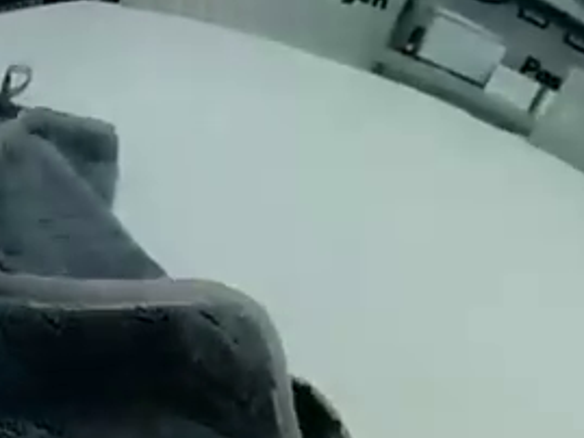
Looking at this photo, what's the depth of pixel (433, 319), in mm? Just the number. 242
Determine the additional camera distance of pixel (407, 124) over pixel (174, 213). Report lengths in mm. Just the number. 350
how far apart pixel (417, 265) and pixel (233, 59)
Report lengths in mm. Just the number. 505
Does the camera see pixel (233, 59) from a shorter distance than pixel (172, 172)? no
